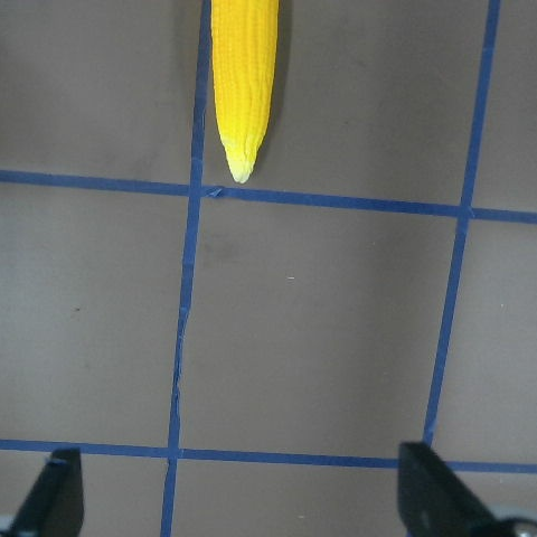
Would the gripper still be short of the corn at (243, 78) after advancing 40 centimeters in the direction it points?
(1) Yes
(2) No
2
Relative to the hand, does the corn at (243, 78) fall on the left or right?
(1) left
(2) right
2
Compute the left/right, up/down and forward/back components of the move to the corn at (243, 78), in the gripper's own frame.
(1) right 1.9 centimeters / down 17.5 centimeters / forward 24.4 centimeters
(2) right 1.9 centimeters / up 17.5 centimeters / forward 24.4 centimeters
2
